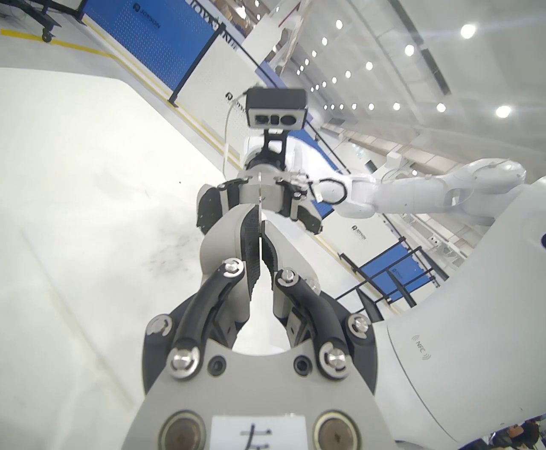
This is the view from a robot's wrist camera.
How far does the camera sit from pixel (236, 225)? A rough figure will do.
10 cm.

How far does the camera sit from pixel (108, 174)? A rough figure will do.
30 cm.

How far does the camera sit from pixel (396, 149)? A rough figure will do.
548 cm.

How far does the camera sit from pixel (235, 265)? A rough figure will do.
8 cm.

